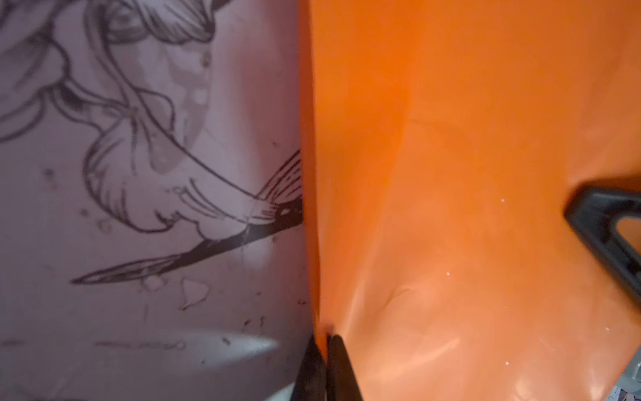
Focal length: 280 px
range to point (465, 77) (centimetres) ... 8.2
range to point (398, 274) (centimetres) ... 9.8
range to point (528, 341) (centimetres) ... 13.0
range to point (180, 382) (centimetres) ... 7.6
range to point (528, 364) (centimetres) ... 13.5
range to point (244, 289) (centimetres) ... 8.0
